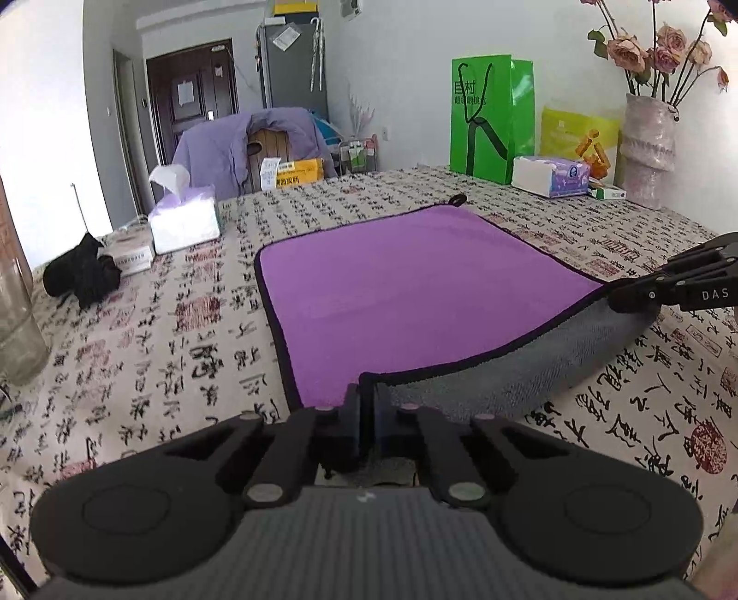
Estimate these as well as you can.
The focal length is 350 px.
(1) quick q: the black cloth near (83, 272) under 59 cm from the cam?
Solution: yes
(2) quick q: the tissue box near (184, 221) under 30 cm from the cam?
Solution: no
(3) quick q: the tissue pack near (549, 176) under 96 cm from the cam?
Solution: yes
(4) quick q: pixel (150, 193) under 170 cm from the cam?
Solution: no
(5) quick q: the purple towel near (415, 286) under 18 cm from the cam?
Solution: no
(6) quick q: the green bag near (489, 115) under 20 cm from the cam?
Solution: no
